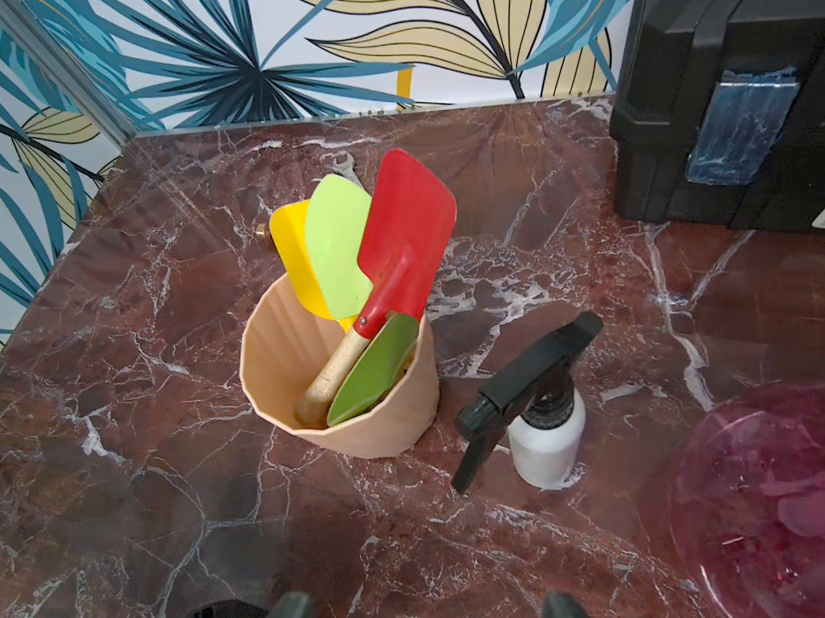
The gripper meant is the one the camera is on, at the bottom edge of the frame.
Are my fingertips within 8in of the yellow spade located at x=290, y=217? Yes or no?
no
